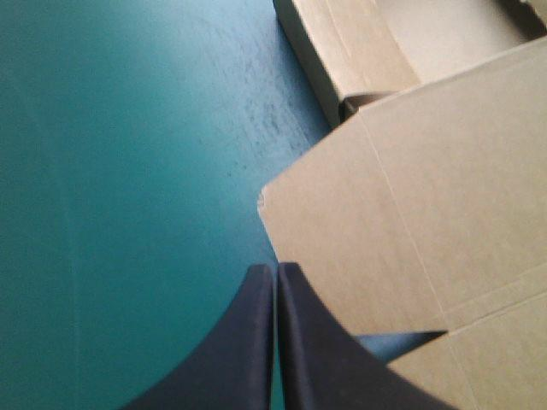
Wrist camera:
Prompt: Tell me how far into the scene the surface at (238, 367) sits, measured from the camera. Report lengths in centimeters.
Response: 6.9

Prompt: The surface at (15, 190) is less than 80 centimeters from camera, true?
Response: Yes.

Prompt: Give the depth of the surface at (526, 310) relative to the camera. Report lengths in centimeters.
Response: 34.3

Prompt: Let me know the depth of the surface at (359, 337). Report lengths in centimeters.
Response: 35.1

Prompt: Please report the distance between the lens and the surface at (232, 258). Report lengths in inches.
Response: 15.1

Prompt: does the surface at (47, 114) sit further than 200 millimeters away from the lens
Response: Yes.

